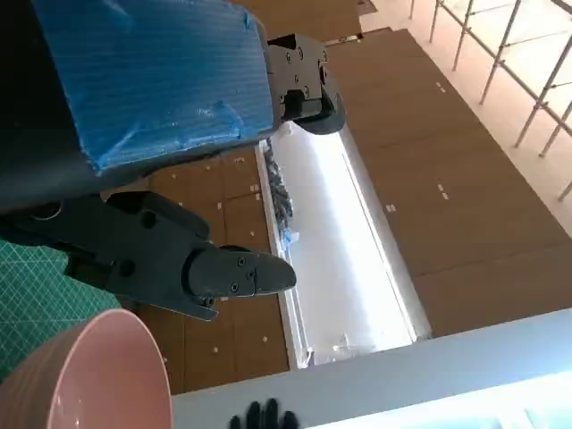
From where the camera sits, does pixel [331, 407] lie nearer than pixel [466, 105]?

Yes

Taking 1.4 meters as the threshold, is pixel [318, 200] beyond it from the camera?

Yes

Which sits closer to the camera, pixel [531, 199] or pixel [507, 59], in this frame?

pixel [531, 199]

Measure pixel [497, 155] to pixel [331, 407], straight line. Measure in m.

2.01

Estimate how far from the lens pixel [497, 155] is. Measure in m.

2.22

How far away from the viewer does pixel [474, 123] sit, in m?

2.43

